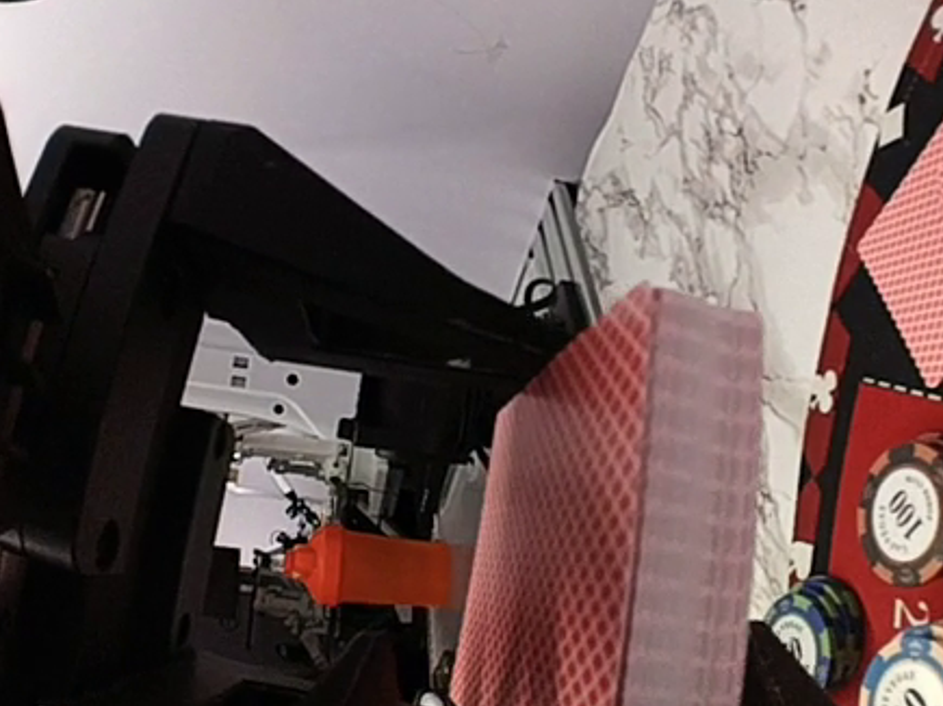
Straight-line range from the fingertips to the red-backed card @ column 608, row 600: 27 millimetres.
